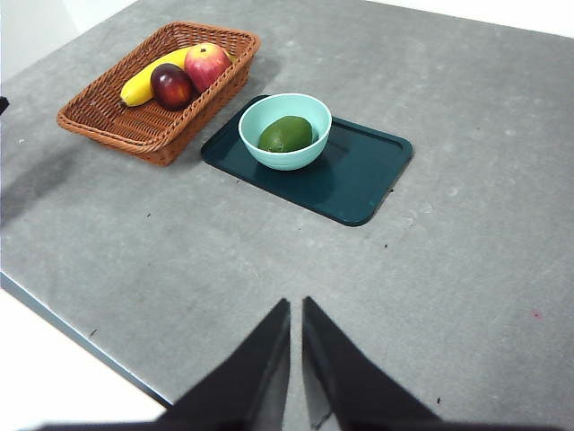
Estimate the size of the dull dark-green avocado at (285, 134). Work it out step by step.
True size ≈ 6.7 cm
Opposite edges: (261, 134), (312, 134)
Size in pixels = 312 - 261 = 51 px
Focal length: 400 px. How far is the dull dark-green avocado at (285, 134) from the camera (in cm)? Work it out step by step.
Distance = focal length × true size / size in pixels = 400 × 6.7 / 51 = 52.5 cm
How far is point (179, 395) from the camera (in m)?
0.38
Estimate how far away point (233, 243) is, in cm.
48.4
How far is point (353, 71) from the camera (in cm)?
67.9
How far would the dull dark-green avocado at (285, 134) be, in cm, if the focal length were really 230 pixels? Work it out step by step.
Distance = focal length × true size / size in pixels = 230 × 6.7 / 51 = 30.2 cm
